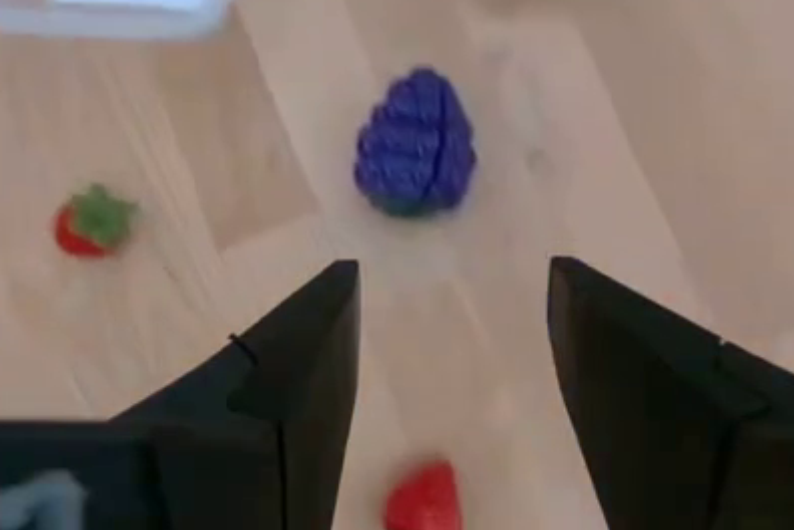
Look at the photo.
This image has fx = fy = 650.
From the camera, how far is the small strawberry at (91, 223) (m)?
Roughly 0.274 m from the viewpoint.
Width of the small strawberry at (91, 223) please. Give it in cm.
roughly 2.8 cm
